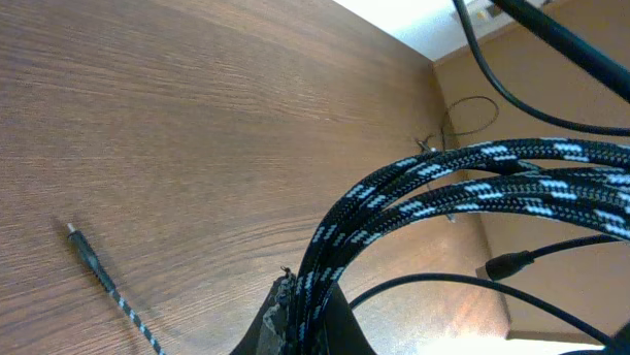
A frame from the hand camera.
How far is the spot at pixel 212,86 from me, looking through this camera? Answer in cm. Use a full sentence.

The camera is separated from the spot at pixel 212,86 by 35.1 cm.

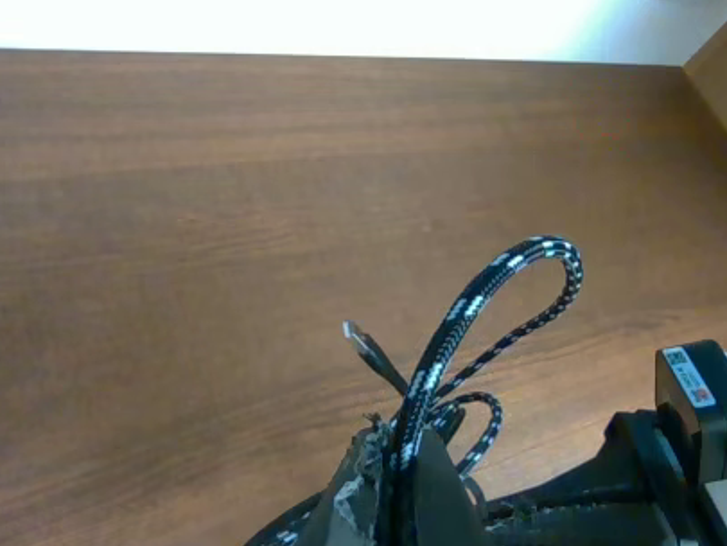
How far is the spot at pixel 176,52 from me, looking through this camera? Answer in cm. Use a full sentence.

The camera is separated from the spot at pixel 176,52 by 61.3 cm.

